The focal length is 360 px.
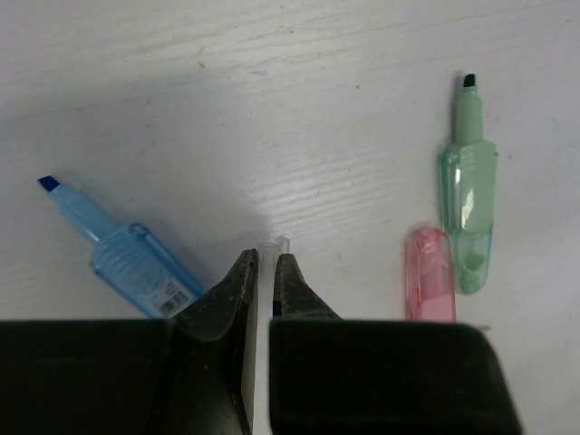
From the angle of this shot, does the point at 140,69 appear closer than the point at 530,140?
Yes

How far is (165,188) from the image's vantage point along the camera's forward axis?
0.15 meters

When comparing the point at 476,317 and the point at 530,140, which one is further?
the point at 476,317

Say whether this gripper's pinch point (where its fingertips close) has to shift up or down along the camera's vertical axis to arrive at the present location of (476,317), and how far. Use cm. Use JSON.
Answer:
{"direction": "down", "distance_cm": 4.3}

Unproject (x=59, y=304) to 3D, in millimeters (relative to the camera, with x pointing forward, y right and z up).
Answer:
(154, -98, -36)

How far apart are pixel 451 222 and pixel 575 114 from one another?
0.09 meters

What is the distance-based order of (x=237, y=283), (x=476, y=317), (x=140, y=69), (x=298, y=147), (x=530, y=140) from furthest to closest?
(x=476, y=317)
(x=530, y=140)
(x=298, y=147)
(x=140, y=69)
(x=237, y=283)

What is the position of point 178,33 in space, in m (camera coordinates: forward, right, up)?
(0.134, -0.040, 0.071)

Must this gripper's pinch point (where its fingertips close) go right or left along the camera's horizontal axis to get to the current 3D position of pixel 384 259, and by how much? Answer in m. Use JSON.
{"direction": "right", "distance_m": 0.059}

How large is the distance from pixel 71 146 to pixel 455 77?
0.17 metres

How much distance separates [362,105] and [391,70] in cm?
2.0

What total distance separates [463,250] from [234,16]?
0.16 meters

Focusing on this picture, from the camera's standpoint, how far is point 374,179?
0.568 ft

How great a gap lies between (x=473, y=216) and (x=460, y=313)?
7.0cm

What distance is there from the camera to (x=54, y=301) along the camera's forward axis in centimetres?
15.3

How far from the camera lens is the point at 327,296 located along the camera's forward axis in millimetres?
187

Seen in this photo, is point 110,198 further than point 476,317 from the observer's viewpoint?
No

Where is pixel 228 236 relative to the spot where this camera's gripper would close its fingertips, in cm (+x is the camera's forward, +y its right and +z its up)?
(1.4, -2.0, 1.0)

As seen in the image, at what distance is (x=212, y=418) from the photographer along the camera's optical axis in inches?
2.39

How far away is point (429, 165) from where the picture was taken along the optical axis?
0.584 feet

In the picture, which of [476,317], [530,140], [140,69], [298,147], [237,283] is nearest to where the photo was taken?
[237,283]

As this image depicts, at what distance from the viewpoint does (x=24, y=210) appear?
14.0 centimetres

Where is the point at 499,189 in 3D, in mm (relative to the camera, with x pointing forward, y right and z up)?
(194, 119, 17)

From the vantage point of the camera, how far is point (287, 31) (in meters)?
0.14

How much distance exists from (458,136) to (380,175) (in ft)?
0.14

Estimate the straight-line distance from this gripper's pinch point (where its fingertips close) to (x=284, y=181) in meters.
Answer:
0.04

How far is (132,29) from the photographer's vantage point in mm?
130
